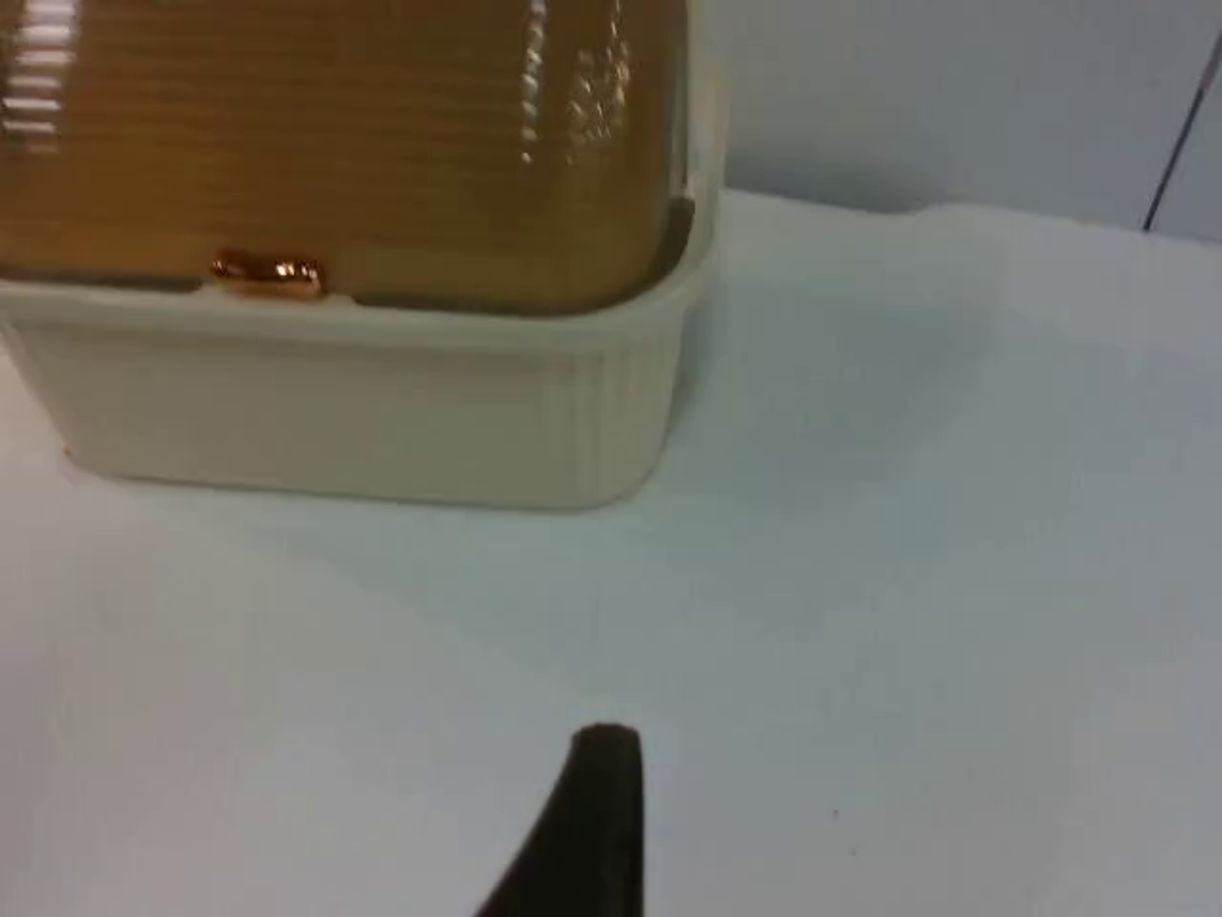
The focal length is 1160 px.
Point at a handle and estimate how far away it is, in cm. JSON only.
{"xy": [270, 274], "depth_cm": 43.1}
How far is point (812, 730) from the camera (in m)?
0.479
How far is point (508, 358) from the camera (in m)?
0.449
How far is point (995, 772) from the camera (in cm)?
46.8
